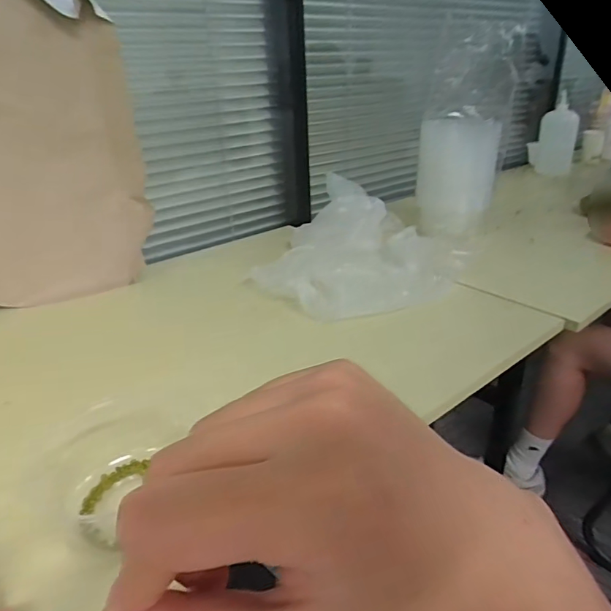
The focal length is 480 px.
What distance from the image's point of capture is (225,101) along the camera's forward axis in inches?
36.94

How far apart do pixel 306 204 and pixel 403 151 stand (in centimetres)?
23.3

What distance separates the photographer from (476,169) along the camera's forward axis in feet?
2.682

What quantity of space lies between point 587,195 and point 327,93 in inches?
24.75

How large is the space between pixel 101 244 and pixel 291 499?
72.3 centimetres

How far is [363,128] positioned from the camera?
106.9cm

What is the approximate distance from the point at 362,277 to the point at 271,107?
493 millimetres

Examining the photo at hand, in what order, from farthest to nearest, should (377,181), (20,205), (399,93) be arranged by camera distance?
(377,181)
(399,93)
(20,205)

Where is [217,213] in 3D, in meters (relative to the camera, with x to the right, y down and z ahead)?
(-0.175, -0.184, 0.949)

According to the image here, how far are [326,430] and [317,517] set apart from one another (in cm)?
2.3

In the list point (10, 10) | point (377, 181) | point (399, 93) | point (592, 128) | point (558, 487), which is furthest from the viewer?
point (592, 128)

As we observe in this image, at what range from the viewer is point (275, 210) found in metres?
1.037

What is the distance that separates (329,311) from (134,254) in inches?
13.31

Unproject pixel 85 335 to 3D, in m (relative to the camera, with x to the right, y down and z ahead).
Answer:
(-0.388, 0.052, 0.841)

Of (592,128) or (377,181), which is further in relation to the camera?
(592,128)

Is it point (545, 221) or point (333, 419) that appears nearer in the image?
point (333, 419)

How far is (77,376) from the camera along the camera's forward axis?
83.6cm

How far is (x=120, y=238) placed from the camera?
0.748 metres

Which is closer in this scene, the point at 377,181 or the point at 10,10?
the point at 10,10

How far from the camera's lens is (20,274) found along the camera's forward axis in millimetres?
718

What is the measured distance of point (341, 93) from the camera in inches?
42.46

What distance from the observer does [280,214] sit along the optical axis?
1044mm

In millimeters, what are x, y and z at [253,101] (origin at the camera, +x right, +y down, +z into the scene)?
(-106, -413, 965)
